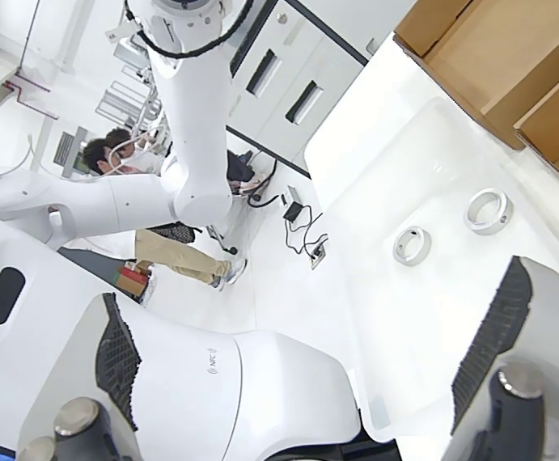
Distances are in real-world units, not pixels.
Question: Could you work out the distance between the point at (264, 296) and the point at (78, 17)? Round it.
Answer: 617cm

Question: How far back from the lens is the point at (303, 212)? Round it.
Answer: 225cm

Question: Can you tell how far the point at (78, 17) is from the camera? Round it.
Answer: 640cm

Question: Which one is more in the foreground, the point at (358, 437) or the point at (391, 89)?
Answer: the point at (358, 437)

